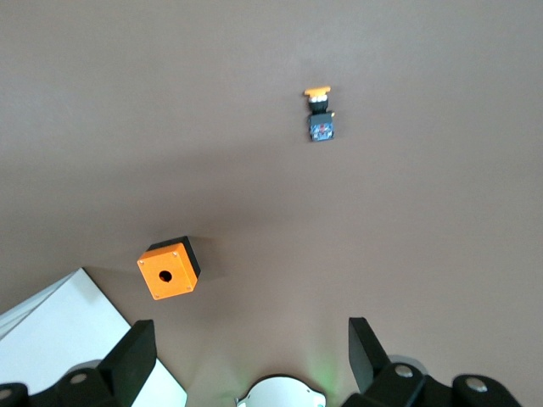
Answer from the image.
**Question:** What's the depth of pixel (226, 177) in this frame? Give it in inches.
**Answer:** 21.6 in

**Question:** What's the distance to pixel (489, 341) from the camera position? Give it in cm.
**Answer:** 65.6 cm

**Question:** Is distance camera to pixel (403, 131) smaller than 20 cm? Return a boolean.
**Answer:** false

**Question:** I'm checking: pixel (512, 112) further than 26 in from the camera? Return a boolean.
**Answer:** false

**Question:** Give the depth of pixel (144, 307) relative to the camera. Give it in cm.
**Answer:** 63.0 cm

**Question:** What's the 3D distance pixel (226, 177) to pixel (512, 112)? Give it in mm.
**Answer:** 468 mm

